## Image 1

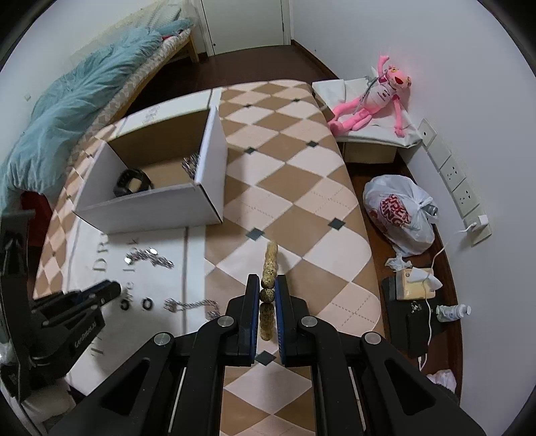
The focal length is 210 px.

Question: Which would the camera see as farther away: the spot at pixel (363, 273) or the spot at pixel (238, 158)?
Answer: spot at pixel (238, 158)

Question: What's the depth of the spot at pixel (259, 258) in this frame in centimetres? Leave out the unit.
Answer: 19.7

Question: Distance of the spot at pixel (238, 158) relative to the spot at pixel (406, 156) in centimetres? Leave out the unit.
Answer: 74.4

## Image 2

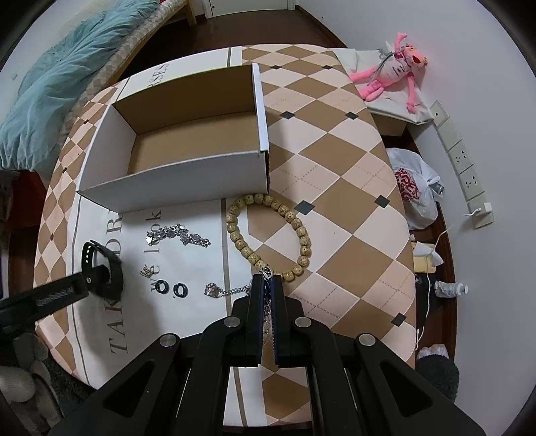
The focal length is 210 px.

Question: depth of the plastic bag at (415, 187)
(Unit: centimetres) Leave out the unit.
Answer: 46.5

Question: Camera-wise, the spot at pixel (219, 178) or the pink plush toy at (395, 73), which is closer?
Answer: spot at pixel (219, 178)

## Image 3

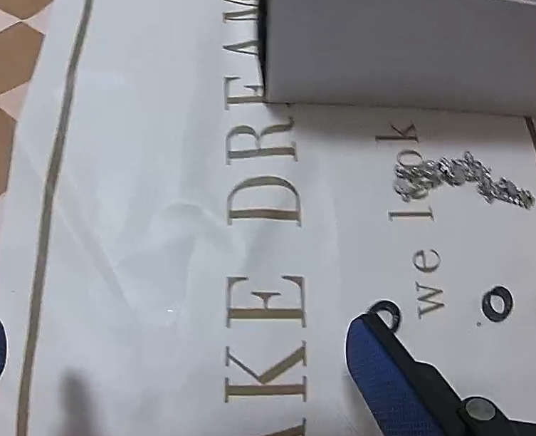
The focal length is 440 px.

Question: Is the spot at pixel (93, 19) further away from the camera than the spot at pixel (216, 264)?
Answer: Yes

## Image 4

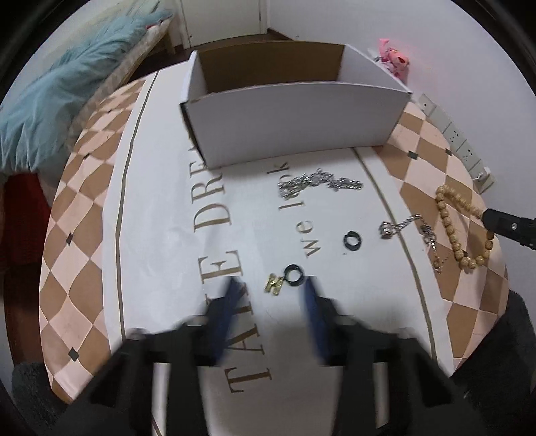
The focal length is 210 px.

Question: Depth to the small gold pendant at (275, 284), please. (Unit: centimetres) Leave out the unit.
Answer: 12.8

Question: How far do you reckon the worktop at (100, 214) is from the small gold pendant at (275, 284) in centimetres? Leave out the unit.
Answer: 17.4

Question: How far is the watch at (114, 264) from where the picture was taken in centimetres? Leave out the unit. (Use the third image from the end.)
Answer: 16.8

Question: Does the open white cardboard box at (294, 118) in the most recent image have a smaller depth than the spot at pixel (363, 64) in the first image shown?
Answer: Yes

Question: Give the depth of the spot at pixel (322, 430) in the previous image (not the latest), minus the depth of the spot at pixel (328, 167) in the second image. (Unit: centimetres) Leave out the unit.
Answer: -6.1

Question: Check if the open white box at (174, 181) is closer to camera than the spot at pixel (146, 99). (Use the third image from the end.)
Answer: Yes

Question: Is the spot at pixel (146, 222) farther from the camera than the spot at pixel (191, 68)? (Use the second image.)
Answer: No

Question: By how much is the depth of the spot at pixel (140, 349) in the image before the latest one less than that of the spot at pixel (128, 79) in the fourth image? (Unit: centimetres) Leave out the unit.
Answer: 36.8

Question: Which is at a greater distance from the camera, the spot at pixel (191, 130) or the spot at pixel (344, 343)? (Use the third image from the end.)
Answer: spot at pixel (191, 130)

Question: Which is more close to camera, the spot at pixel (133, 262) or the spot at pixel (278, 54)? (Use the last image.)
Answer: spot at pixel (133, 262)

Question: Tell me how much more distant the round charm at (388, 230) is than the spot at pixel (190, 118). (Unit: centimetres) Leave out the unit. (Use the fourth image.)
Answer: 2.7

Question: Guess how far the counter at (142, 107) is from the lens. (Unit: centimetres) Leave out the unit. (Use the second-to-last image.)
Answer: 17.9

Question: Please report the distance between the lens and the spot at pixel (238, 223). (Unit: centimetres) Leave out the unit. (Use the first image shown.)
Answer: 21.5

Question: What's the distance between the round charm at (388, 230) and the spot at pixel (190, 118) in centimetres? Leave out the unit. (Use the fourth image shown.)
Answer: 16.0

